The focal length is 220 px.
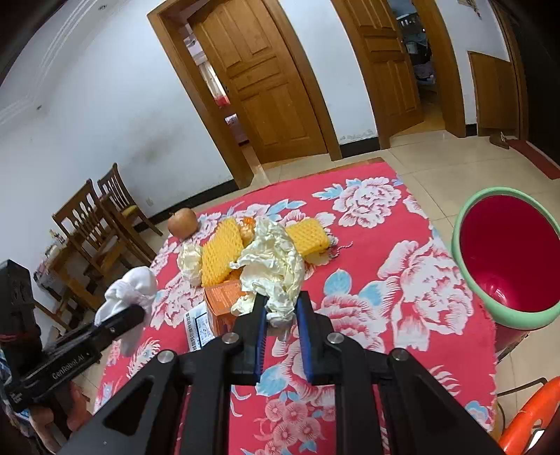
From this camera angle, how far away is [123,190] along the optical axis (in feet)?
5.313

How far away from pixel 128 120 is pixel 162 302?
209.5cm

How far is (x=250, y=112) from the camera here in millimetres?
1824

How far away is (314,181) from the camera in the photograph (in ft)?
1.372

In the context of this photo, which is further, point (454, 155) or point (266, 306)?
point (454, 155)

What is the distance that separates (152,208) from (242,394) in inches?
100.09

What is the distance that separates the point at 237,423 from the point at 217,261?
0.200 meters

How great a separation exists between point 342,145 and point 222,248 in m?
1.668

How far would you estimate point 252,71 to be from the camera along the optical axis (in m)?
1.466

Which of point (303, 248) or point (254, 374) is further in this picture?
point (303, 248)

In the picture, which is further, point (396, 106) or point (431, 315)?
point (396, 106)

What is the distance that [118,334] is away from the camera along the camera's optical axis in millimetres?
132

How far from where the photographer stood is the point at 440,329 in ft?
0.478

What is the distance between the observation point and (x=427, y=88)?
2.041m

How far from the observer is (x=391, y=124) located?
5.434 ft

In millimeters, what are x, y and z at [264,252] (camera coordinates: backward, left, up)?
(-123, 9, -5)

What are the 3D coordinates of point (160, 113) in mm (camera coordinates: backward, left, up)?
(-1426, 1068, 1155)
